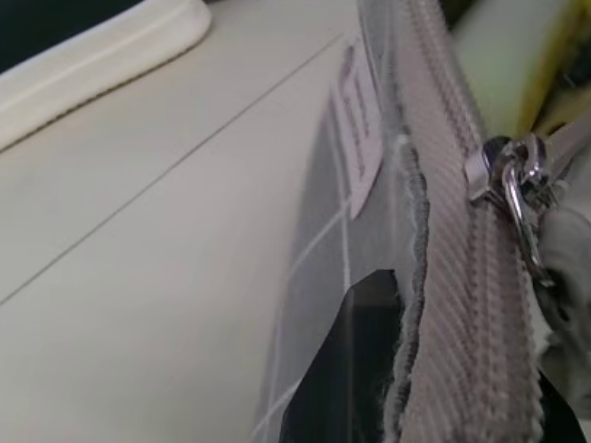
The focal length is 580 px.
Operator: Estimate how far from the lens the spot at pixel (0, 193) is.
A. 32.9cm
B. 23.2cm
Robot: A
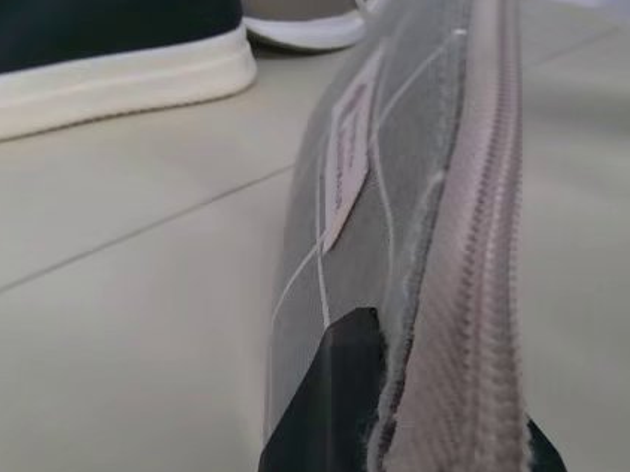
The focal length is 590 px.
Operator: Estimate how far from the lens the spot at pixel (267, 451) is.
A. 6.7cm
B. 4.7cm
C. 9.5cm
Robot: A
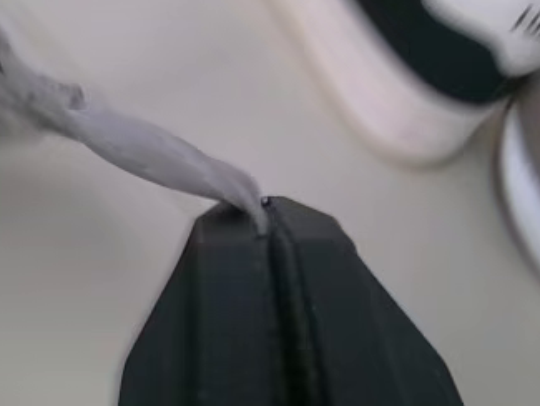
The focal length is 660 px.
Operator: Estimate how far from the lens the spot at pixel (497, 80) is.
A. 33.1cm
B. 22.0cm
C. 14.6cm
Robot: A
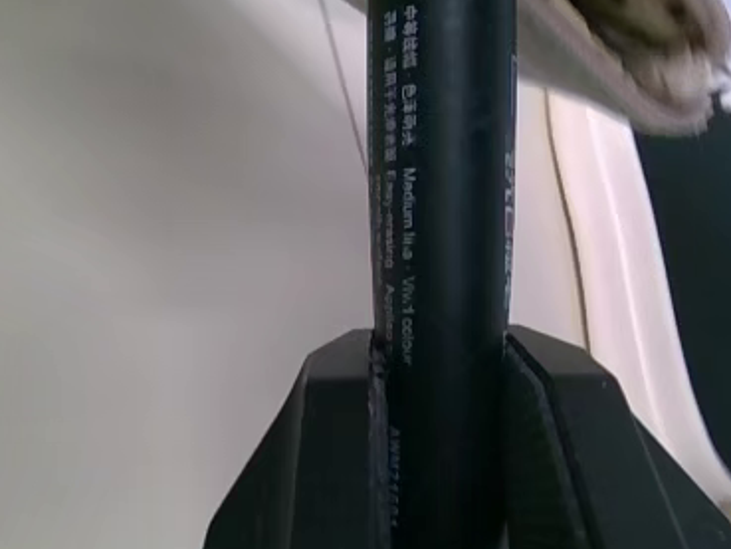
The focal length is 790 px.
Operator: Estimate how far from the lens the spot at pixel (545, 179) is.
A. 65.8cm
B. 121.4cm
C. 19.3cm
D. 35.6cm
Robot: D
